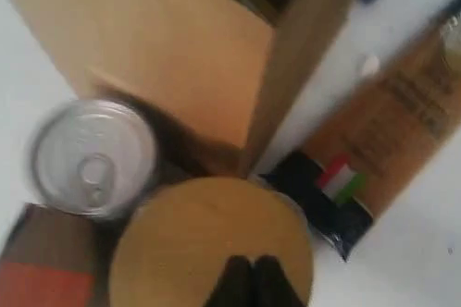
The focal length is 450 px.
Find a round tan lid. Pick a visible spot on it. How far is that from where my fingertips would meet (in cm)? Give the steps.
Where the fingertips would meet: at (252, 289), depth ~ 12.0 cm
Round tan lid: at (176, 246), depth ~ 21.2 cm
Ahead = object depth - fingertip depth = 21.2 - 12.0 = 9.2 cm
Right of the fingertips ~ -3.4 cm
Down from the fingertips ~ 0.5 cm
Straight-line distance = sqrt(ahead**2 + right**2 + down**2) = sqrt(9.2**2 + (-3.4)**2 + 0.5**2) = 9.8 cm
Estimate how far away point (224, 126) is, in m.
0.220
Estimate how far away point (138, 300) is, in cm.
20.4
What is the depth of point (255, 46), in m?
0.138
